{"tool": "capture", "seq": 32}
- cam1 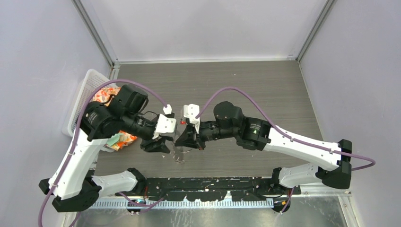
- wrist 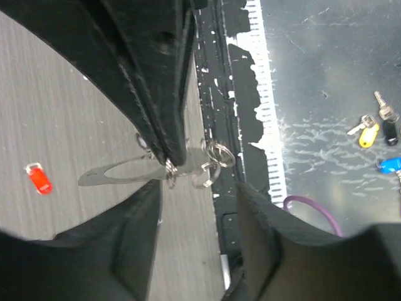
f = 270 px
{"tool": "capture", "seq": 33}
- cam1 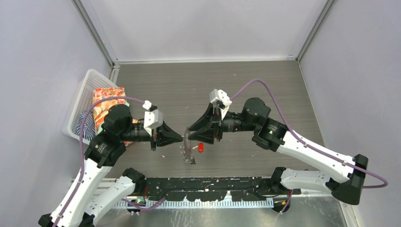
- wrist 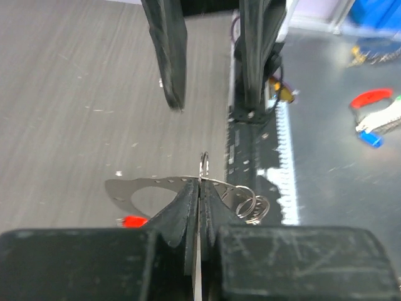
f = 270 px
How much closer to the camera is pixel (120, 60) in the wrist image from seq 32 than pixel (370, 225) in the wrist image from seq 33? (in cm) 37.0 centimeters
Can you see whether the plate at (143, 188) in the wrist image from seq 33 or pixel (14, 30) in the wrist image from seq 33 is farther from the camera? pixel (14, 30) in the wrist image from seq 33
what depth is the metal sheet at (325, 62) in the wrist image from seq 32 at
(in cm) 48.0 centimeters
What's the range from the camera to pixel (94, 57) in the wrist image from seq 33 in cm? 63.3 centimeters
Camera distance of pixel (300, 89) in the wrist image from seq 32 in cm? 47.7 centimeters
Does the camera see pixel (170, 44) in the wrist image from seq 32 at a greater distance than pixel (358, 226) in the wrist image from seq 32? no
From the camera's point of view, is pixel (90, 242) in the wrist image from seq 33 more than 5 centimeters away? no
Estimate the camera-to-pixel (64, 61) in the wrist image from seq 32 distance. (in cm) 47.1 centimeters
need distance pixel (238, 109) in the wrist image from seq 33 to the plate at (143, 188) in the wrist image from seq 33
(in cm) 25.5 centimeters
